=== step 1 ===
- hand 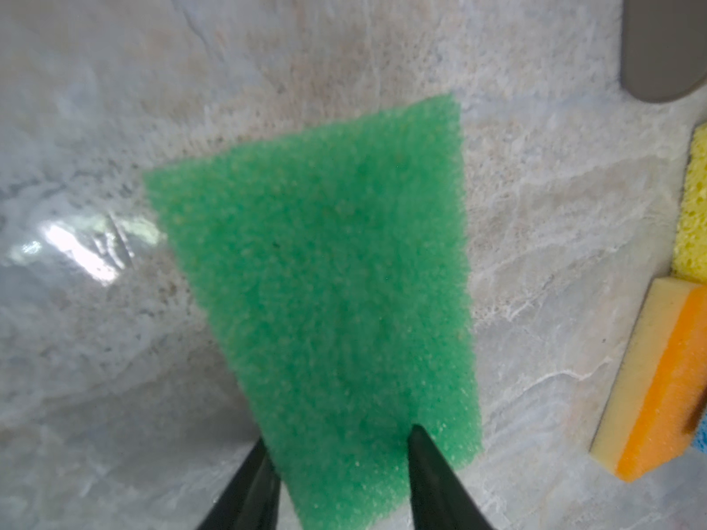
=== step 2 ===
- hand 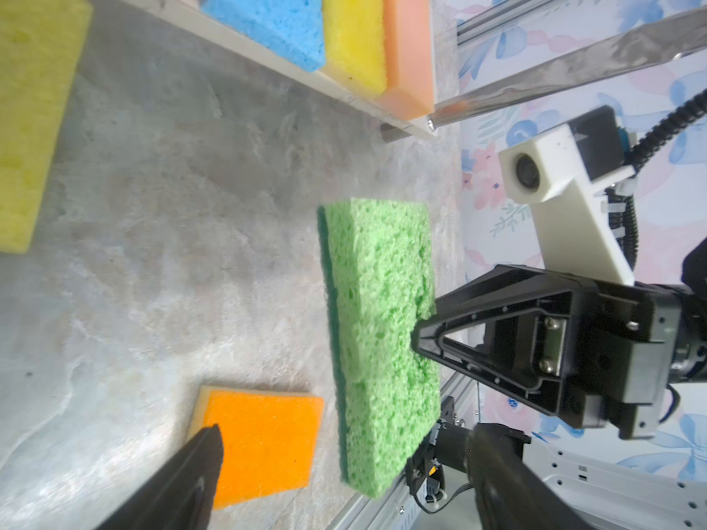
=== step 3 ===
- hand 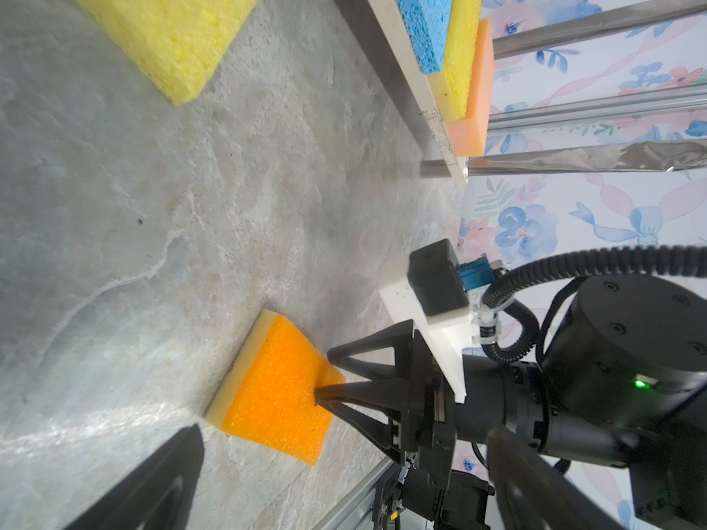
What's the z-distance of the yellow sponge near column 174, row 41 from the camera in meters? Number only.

0.123

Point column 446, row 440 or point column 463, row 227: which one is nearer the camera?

point column 446, row 440

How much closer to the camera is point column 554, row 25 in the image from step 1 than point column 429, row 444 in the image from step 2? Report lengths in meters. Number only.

0.388

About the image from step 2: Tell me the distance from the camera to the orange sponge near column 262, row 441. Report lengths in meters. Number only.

0.222

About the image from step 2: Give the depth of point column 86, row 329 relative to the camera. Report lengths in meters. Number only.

0.155

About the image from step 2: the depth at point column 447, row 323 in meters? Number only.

0.161

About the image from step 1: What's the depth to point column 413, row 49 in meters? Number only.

0.084

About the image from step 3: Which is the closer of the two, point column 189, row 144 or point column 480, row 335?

point column 189, row 144

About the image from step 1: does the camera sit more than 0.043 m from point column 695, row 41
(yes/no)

Yes.

